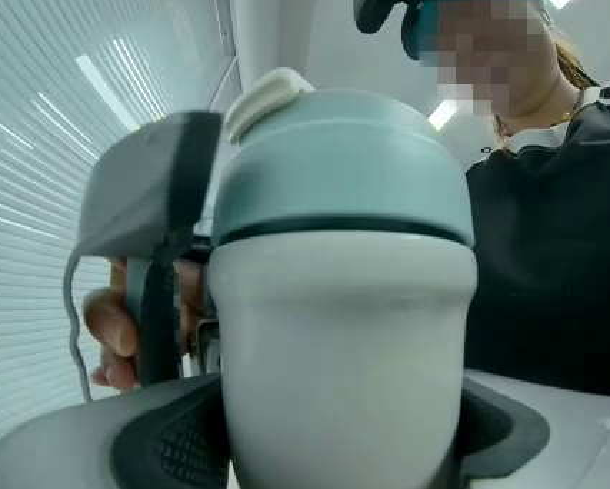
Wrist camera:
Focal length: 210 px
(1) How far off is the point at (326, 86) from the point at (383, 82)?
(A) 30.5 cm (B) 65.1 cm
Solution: B
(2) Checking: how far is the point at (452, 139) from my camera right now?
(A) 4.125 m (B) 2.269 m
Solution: B
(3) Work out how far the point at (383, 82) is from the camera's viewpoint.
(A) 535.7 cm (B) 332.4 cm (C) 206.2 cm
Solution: C
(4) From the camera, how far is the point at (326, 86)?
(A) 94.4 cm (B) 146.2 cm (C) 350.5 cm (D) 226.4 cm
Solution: D
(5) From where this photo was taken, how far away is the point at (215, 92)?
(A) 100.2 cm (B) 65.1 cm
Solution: A
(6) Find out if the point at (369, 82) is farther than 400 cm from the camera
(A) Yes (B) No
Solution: B
